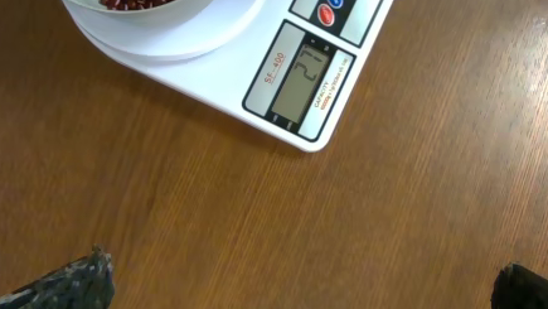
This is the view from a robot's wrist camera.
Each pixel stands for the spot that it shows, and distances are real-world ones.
**Question:** Give me the direct distance from point (5, 304) to point (82, 121). Reply in plain English.
**Answer:** The real-world distance between point (5, 304) and point (82, 121) is approximately 24.6 cm.

**Question:** Give the 3D distance separating point (374, 178) and point (126, 61). Reply in plain English.
**Answer:** The distance from point (374, 178) to point (126, 61) is 18.4 cm.

**Question:** does point (5, 304) sit further than 20 cm away from the lens
Write 1 for yes and 0 for no.
**Answer:** 0

**Question:** How far is point (304, 197) from where the picture was taken? Reply in plain English.
**Answer:** The camera sees point (304, 197) at a depth of 28.4 cm.

**Question:** distance from point (324, 175) to point (397, 111)? Reply in plain English.
**Answer:** The 3D distance between point (324, 175) and point (397, 111) comes to 7.0 cm.

**Question:** Does point (374, 178) fall at a range of less than 50 cm from the camera? Write 1 for yes and 0 for no.
**Answer:** 1

**Question:** Estimate how far from the lens point (324, 175) is. Reply in plain English.
**Answer:** Measured from the camera, point (324, 175) is 28.5 cm away.

